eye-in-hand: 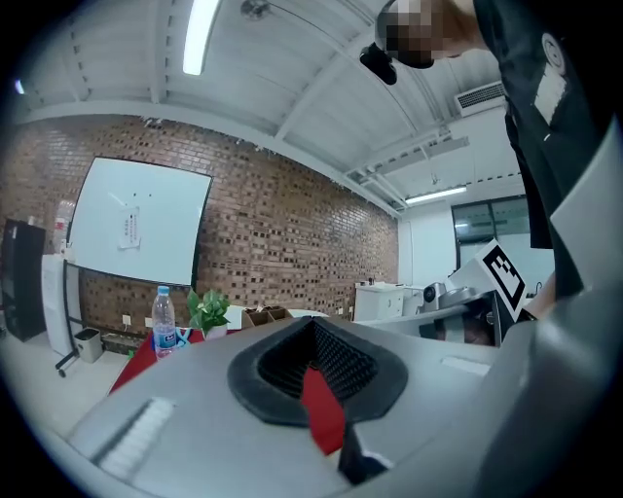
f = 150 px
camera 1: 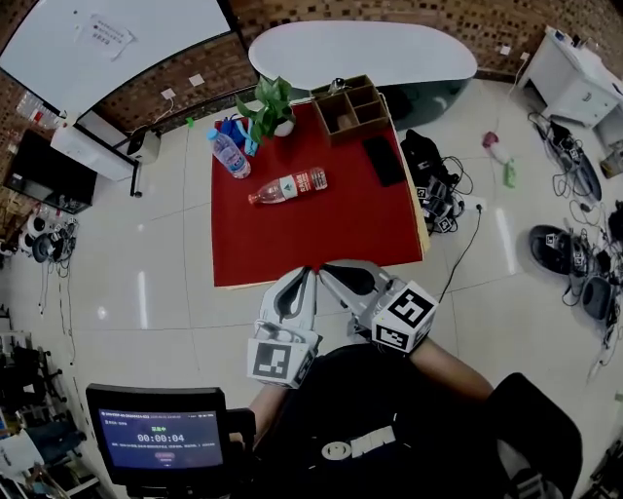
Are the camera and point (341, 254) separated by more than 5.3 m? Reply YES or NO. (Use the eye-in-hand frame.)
NO
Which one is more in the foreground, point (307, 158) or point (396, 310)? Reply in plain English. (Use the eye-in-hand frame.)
Of point (307, 158) and point (396, 310), nearest the camera position is point (307, 158).
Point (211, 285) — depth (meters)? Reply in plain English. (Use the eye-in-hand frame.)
From the lens, point (211, 285) is about 1.23 m away.
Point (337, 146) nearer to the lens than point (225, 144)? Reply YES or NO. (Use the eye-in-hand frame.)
NO
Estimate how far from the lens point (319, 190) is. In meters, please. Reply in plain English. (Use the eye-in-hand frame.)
In camera coordinates, point (319, 190) has a depth of 2.10 m.
